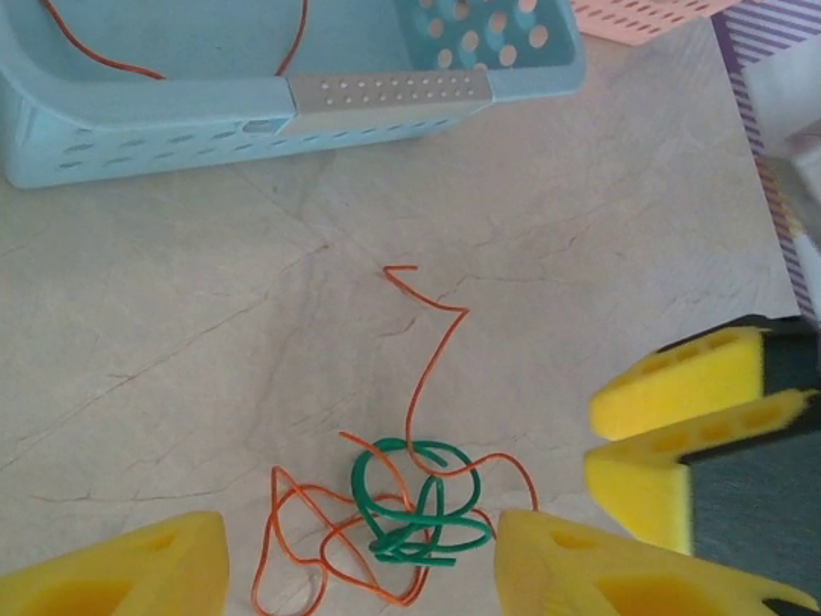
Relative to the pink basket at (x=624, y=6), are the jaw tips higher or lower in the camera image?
lower
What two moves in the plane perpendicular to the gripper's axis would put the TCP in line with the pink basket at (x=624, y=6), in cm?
16.1 cm to the right, then 8.4 cm up
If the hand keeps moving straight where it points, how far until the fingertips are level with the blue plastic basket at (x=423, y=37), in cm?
24.5 cm
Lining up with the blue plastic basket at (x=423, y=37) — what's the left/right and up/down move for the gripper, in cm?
3.2 cm to the right, then 6.8 cm up
